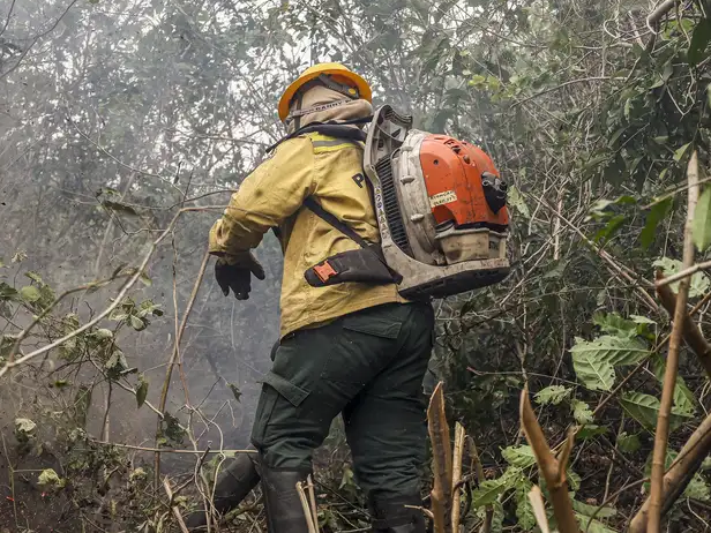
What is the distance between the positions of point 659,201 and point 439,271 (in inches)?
91.8

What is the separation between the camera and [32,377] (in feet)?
13.1

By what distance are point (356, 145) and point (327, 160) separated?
0.17 metres

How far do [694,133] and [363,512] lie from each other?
7.02ft

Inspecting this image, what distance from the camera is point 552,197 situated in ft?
15.3

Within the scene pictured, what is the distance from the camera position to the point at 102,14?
35.3ft

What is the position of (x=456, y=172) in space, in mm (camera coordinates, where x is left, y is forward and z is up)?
(-370, 3407, 346)

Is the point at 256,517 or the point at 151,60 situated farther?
the point at 151,60

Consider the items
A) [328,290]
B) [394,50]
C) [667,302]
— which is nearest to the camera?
[667,302]

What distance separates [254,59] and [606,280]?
20.9 ft

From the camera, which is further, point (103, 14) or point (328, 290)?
point (103, 14)

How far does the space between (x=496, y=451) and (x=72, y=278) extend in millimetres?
5506

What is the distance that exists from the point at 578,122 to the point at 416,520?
2.03 m

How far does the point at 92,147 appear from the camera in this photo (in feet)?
28.3

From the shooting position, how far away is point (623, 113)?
11.2ft

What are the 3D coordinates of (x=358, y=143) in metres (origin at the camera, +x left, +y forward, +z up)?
(-0.01, 3.69, 0.49)

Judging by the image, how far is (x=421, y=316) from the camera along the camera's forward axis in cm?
355

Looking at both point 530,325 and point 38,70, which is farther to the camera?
point 38,70

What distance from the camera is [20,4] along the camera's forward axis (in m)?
12.0

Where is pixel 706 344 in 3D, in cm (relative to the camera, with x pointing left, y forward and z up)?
(-42, 111, -9)

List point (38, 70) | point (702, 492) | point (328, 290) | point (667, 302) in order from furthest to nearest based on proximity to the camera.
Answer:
1. point (38, 70)
2. point (328, 290)
3. point (702, 492)
4. point (667, 302)

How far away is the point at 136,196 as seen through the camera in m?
7.56

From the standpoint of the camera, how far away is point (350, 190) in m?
3.54
